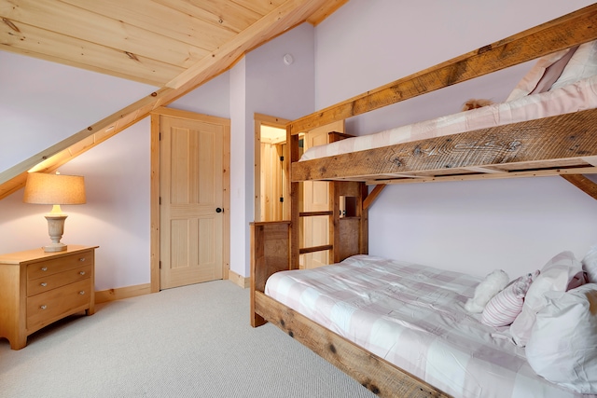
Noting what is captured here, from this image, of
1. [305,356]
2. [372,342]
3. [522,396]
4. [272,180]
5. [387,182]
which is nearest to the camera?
[522,396]

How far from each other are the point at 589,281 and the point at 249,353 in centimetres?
188

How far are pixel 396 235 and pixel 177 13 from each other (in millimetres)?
2614

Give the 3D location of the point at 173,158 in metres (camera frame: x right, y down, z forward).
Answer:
(-1.56, -0.50, 3.27)

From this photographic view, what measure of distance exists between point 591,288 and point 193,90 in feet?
12.6

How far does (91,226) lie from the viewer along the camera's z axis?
9.05 feet

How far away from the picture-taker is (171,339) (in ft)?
6.67

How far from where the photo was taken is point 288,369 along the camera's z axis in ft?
5.48

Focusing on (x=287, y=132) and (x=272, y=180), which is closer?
(x=287, y=132)

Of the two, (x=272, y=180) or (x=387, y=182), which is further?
(x=272, y=180)

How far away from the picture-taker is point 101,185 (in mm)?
2801

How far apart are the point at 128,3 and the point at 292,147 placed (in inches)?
56.1

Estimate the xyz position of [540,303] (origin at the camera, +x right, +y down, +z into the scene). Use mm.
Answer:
(944, 407, 1027)

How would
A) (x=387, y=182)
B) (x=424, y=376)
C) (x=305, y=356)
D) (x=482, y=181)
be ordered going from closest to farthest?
(x=424, y=376), (x=305, y=356), (x=482, y=181), (x=387, y=182)

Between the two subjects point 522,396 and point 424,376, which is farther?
point 424,376

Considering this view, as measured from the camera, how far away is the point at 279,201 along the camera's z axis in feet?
16.5

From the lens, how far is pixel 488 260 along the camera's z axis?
215cm

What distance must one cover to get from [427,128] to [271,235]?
4.73ft

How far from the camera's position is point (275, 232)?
2.30 m

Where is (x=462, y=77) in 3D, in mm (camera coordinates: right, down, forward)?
(816, -604, 1313)

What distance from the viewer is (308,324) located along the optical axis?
1593 millimetres

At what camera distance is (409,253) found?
2693mm

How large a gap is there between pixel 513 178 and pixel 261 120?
2726 mm
